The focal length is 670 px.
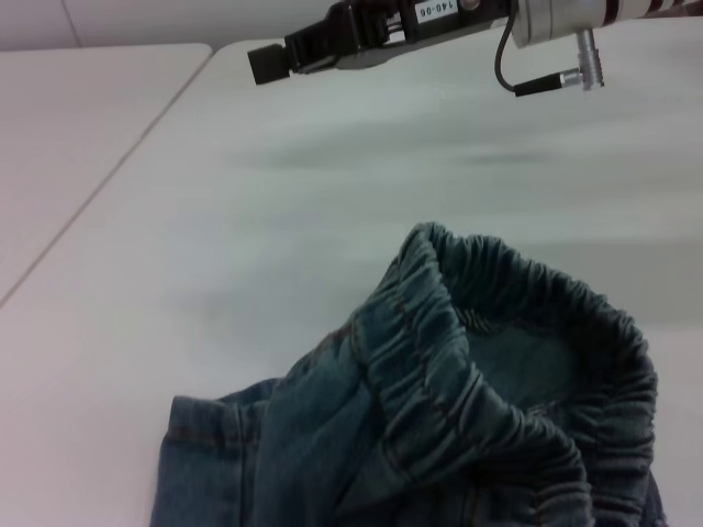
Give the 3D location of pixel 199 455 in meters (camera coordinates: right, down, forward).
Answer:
(-0.066, 0.086, 0.307)

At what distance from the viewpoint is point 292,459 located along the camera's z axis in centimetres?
23.9

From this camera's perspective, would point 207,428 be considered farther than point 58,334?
No

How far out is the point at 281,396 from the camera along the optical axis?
266 millimetres

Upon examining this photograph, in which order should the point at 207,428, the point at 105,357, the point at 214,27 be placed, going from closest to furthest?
the point at 207,428 < the point at 105,357 < the point at 214,27

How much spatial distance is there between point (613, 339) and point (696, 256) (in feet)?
0.488

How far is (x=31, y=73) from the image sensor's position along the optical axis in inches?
29.27

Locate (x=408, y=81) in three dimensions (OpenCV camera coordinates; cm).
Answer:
(5.6, -16.3, 58.8)

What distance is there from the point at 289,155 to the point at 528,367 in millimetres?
298

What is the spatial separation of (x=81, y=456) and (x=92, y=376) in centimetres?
5.4

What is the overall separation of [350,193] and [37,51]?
1.732 feet

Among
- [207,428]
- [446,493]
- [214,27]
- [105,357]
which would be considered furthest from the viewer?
[214,27]

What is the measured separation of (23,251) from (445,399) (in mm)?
374

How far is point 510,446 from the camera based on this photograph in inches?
8.23

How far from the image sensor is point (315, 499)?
0.758 ft

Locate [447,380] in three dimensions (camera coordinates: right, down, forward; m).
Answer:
(0.033, 0.036, 0.214)

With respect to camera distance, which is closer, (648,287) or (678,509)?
(678,509)

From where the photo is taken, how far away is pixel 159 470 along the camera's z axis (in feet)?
1.001

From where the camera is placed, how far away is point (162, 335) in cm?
38.9

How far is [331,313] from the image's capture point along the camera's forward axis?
0.382 meters

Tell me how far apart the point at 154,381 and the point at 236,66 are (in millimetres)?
404

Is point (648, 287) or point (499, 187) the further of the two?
point (499, 187)

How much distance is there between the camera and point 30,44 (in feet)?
2.621
